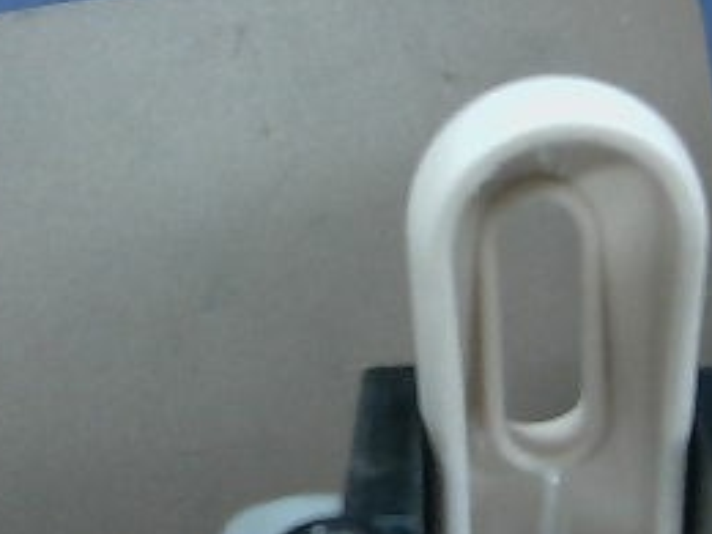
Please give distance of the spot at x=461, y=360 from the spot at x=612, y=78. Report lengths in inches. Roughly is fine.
5 inches.
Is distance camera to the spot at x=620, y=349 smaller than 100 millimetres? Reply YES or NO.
NO.
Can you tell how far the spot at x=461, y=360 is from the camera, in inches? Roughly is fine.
6 inches.
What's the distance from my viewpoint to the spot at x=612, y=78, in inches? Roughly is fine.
10 inches.
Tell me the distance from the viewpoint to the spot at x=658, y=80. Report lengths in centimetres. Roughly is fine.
25 centimetres.
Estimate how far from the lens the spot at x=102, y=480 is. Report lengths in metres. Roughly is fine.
0.28 metres.
